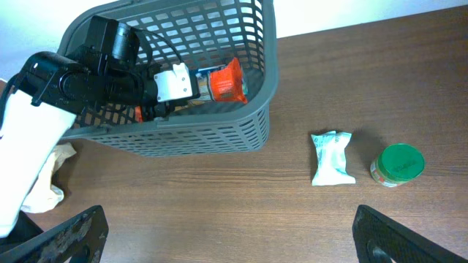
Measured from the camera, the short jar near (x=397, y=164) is 41.8 cm away.
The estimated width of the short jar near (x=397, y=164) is 9.5 cm.
